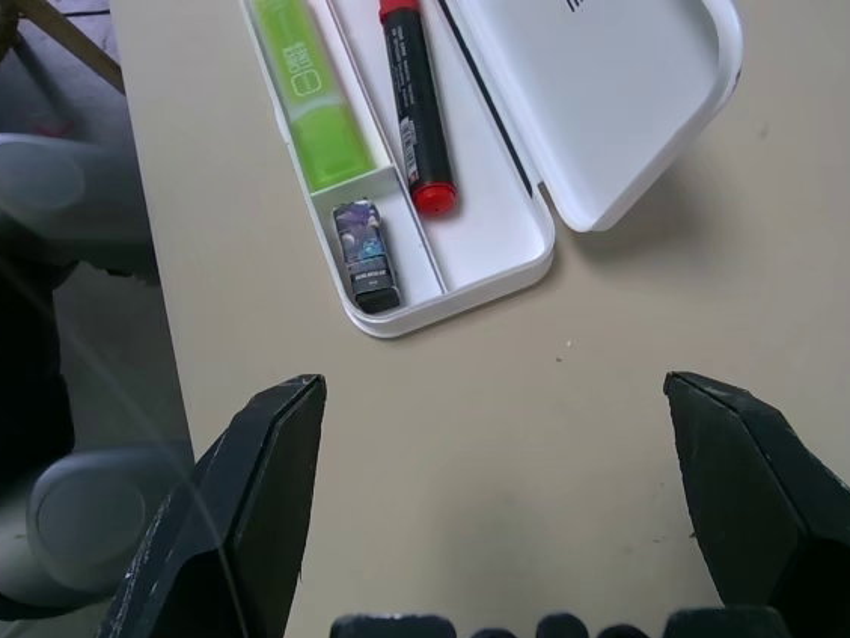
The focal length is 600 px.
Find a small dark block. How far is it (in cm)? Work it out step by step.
Pixel: (365, 254)
Endpoints: (352, 203), (378, 313)
Apparent size = √((378 − 352)² + (313 − 203)²) = 113 px
True size ≈ 4.5 cm
Distance from the camera = focal length × true size ÷ apparent size = 600 × 4.5 ÷ 113 = 23.9 cm
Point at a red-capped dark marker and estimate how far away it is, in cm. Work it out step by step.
Pixel: (416, 103)
Endpoints: (396, 111), (437, 103)
Apparent size = √((437 − 396)² + (111 − 103)²) = 42 px
True size ≈ 1.7 cm
Distance from the camera = focal length × true size ÷ apparent size = 600 × 1.7 ÷ 42 = 24.3 cm
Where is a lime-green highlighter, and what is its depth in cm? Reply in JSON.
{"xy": [312, 106], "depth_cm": 24.8}
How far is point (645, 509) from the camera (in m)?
0.212
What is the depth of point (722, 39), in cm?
15.6
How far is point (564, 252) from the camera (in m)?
0.239
